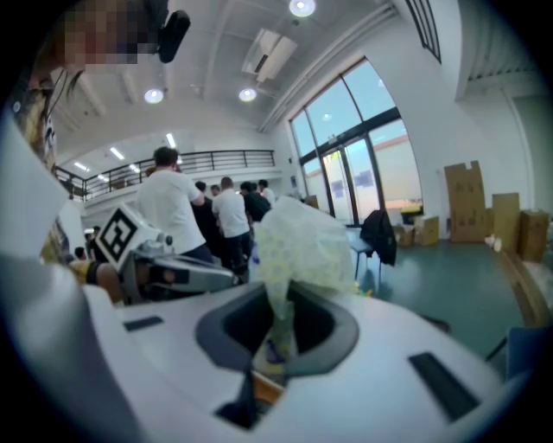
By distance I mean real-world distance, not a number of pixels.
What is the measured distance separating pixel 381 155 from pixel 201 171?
5352 millimetres

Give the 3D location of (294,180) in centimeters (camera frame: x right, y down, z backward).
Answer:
(52.0, -138.0, -475.8)

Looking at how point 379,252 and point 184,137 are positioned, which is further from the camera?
point 184,137

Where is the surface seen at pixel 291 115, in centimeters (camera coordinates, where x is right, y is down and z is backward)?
(43.2, -392.5, -425.0)

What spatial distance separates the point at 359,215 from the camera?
3.285 metres

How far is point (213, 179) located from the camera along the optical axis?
13.362 ft

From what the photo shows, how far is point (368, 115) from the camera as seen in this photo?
2311mm

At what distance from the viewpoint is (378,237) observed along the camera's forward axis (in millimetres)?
1265

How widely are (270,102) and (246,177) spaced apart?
343.6 cm

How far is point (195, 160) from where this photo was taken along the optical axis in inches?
154.53

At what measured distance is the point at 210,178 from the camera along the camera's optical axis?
13.154 ft

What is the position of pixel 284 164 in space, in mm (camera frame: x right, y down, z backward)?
(173, -2104, -5004)

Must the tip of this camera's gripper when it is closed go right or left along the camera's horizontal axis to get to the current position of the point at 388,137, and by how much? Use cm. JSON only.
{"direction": "right", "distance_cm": 244.5}

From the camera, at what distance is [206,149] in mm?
4088

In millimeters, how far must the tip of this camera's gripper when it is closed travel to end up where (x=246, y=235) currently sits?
1798

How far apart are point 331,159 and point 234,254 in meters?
3.717

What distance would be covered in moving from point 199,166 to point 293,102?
407.4cm

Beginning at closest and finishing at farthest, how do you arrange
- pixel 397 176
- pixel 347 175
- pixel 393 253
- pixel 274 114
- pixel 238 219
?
1. pixel 393 253
2. pixel 238 219
3. pixel 397 176
4. pixel 347 175
5. pixel 274 114

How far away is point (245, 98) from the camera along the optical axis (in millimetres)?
3263

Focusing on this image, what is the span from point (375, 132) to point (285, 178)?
11.471 feet

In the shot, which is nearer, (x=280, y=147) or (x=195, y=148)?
(x=195, y=148)

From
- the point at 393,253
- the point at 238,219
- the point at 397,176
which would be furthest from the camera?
the point at 397,176

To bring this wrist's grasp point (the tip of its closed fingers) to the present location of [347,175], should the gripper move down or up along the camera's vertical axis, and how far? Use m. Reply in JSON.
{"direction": "up", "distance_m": 1.232}

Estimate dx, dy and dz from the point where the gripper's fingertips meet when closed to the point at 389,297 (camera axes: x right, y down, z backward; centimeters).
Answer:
(114.9, 79.0, -88.0)

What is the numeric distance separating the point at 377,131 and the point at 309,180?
2681mm

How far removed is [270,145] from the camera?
5.374 metres
